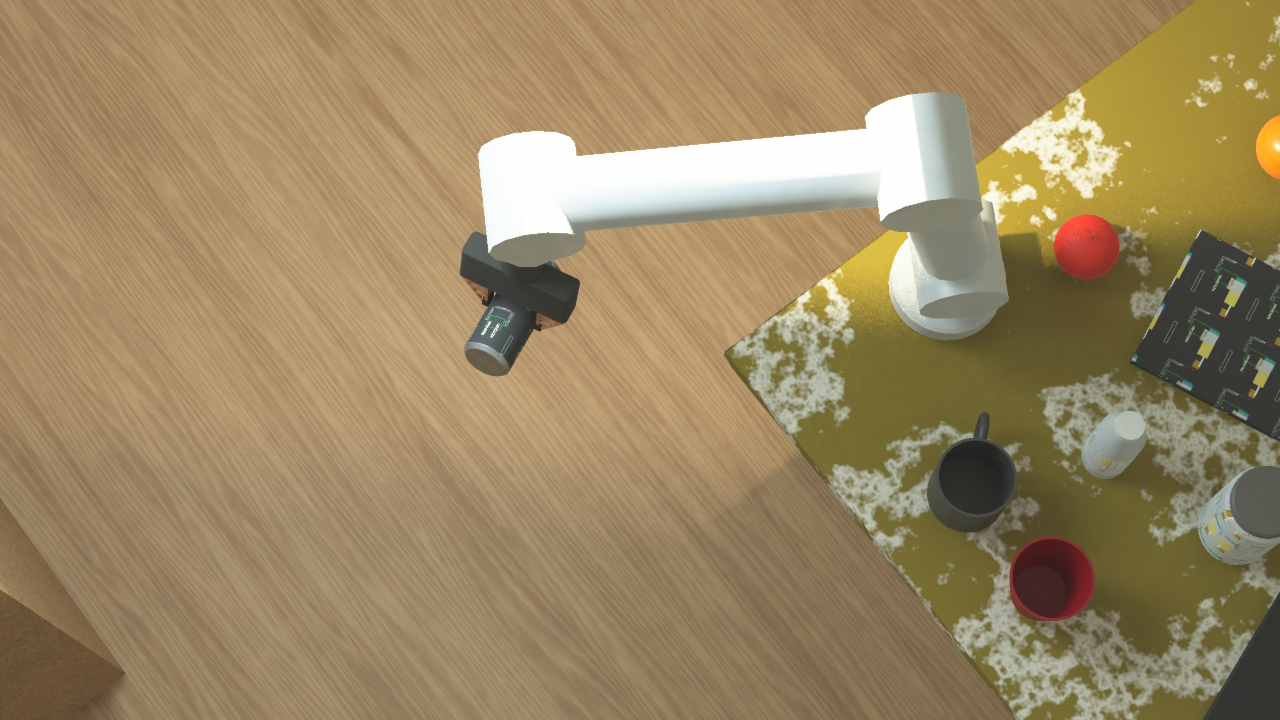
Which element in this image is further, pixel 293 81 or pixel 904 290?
pixel 293 81

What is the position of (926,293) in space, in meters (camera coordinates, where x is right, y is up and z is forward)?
(0.295, 0.068, 2.535)

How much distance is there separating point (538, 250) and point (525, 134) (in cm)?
11.3

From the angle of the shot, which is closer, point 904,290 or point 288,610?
point 904,290

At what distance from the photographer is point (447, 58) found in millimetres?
3444

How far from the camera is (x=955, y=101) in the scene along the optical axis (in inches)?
87.95

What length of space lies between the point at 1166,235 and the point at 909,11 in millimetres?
881

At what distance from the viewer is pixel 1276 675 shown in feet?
8.35

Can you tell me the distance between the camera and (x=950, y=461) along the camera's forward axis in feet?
8.57

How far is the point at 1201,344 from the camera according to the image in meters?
2.64

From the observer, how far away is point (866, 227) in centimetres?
338.1

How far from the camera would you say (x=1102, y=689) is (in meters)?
2.55

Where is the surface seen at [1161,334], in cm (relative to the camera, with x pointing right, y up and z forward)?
(56.0, 2.7, 264.3)

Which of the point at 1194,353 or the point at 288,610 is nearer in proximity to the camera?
the point at 1194,353

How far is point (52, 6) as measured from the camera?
3463 mm

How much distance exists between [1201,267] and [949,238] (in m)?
0.42

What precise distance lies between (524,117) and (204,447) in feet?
2.08
